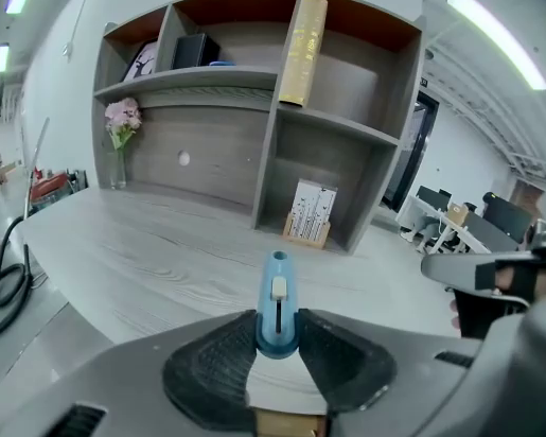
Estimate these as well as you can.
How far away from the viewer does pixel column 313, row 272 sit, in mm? 292 millimeters
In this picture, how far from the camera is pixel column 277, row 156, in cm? 43.1 centimeters
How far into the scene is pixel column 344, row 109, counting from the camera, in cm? 35.1 centimeters
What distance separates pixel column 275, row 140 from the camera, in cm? 34.3 centimeters
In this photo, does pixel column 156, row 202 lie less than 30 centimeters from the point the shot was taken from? no
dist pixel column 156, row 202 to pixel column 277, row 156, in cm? 37.2 centimeters
